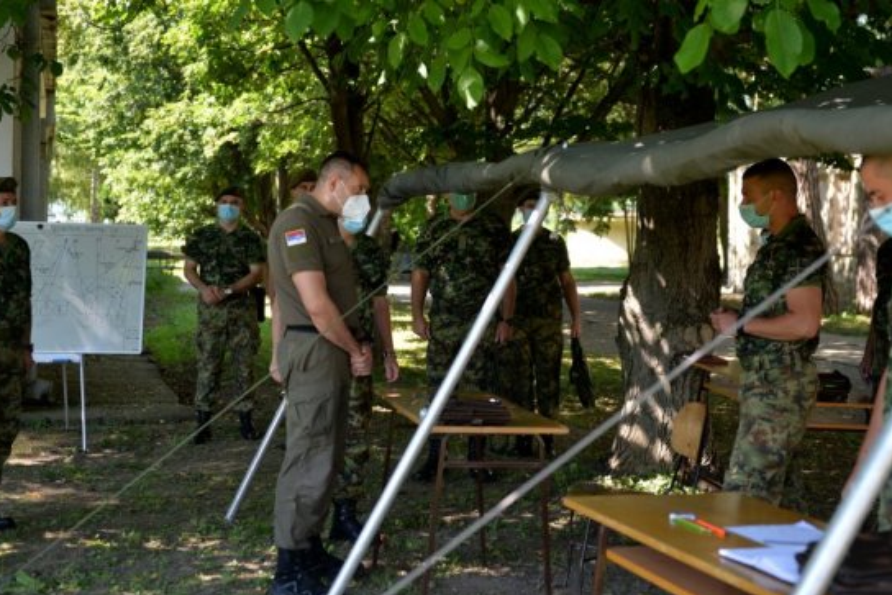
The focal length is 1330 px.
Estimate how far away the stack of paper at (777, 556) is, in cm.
370.8
